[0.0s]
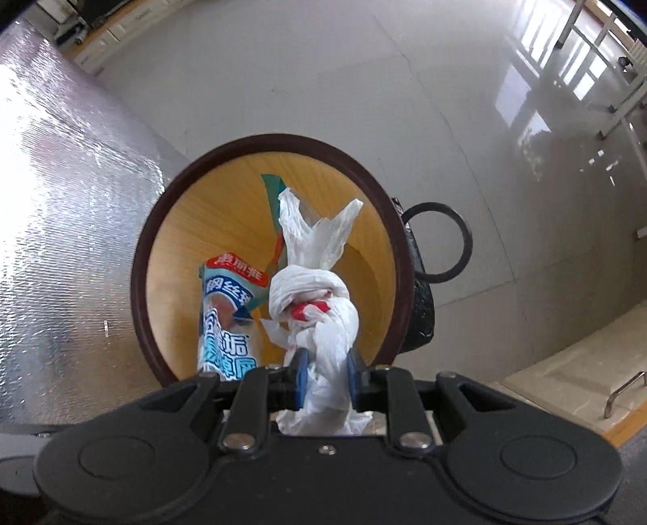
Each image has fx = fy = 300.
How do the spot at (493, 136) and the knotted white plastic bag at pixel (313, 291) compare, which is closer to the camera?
the knotted white plastic bag at pixel (313, 291)
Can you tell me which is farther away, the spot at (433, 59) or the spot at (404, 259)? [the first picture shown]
the spot at (433, 59)
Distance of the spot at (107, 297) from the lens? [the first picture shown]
29.8 cm
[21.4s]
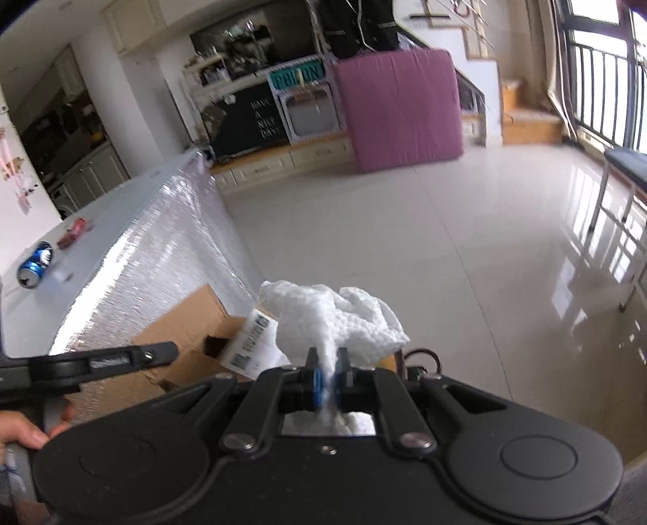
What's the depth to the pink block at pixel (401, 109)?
160.4 cm
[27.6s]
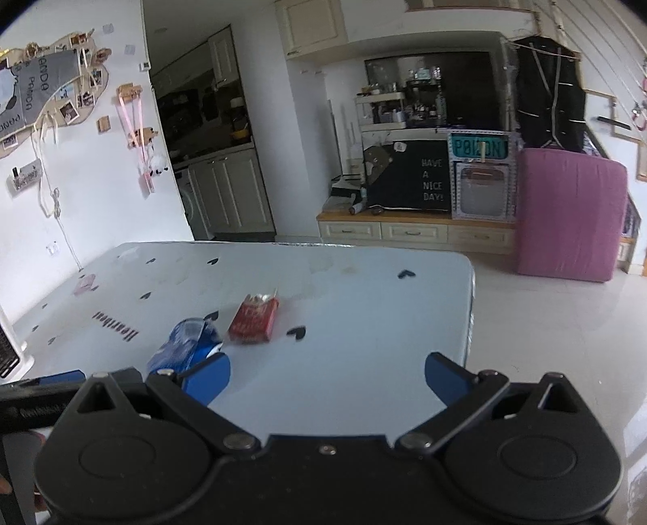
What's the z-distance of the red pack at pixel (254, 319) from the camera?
39.1 cm
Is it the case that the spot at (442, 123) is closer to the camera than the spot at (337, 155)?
yes
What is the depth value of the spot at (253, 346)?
37.9 cm
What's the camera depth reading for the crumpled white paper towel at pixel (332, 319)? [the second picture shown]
13.8 cm
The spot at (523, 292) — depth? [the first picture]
66.9 cm
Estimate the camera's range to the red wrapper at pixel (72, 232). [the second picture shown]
44.8 cm
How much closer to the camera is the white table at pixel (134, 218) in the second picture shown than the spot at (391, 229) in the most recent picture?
175.2 cm
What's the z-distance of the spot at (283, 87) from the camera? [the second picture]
169.5 cm
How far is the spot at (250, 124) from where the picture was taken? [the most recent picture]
211.1 cm
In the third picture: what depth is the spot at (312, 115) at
210.3 cm
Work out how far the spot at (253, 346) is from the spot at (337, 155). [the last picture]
239.3 cm
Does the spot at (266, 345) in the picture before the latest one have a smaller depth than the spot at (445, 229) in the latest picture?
yes
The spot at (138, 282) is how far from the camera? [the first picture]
24.7 cm
